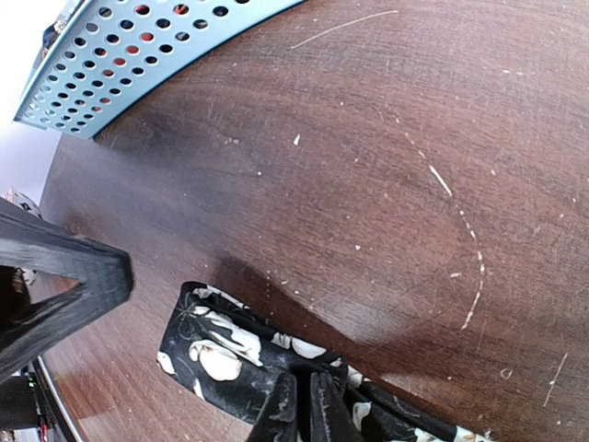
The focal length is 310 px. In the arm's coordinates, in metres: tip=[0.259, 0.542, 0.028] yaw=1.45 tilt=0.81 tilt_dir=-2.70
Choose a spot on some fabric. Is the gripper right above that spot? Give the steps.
Fabric: at (216, 354)
Where the gripper would land: (303, 387)
Gap right in the picture ≈ -0.028 m
Gap up in the picture ≈ 0.010 m
Picture right, in the arm's axes = (cos(yaw), sin(yaw)) = (cos(1.45), sin(1.45)) = (0.121, 0.993)
Picture up, in the arm's axes = (-sin(yaw), cos(yaw)) = (-0.993, 0.121)
Move = gap right × picture right + gap up × picture up = -0.028 × (0.121, 0.993) + 0.010 × (-0.993, 0.121) = (-0.013, -0.027) m
Goal = tip + move = (0.259, 0.542) + (-0.013, -0.027) = (0.246, 0.515) m
Length of the move = √((-0.013)² + (-0.027)²) = 0.030 m
Lined up (within 0.02 m)? 0.030 ≥ 0.02, so no
